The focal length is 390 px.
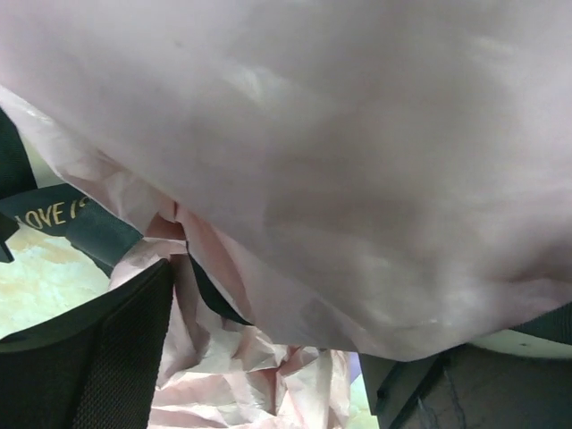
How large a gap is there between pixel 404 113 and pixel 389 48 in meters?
0.011

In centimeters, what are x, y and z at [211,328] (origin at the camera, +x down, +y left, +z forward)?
(4.0, 2.6, 13.4)

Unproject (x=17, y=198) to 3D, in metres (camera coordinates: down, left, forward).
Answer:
(-0.008, 0.131, 0.180)

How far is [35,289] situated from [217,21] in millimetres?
249

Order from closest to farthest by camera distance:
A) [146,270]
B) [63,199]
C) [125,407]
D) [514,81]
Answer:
[514,81]
[125,407]
[146,270]
[63,199]

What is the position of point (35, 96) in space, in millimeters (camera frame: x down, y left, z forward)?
(-28, 60, 88)

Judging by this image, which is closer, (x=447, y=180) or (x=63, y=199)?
(x=447, y=180)

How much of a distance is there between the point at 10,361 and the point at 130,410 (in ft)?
0.174

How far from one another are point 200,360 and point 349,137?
102mm

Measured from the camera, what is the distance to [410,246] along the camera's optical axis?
7.4 cm

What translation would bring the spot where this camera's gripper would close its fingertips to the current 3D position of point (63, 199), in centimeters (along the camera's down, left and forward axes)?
(-2.6, 9.6, 2.7)

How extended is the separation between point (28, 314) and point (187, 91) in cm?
27.2

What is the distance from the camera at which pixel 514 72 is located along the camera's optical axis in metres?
0.063

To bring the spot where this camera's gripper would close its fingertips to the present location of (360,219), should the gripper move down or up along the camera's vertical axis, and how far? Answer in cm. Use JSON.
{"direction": "up", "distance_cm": 1.8}

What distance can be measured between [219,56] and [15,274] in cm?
24.6

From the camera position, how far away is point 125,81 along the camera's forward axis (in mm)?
78

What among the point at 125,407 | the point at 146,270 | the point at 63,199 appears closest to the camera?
the point at 125,407

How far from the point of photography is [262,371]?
0.138 metres

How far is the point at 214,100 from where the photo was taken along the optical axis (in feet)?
0.240

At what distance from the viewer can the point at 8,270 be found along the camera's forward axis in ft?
0.788

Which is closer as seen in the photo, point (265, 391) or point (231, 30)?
point (231, 30)

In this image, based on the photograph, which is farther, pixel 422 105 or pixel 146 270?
pixel 146 270

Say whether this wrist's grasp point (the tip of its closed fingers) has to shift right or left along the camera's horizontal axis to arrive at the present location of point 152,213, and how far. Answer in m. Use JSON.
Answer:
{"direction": "left", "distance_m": 0.032}

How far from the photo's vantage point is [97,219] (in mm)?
175

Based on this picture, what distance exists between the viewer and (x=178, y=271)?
0.133m

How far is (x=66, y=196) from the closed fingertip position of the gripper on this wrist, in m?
0.103

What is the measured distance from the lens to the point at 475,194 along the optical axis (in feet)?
0.229
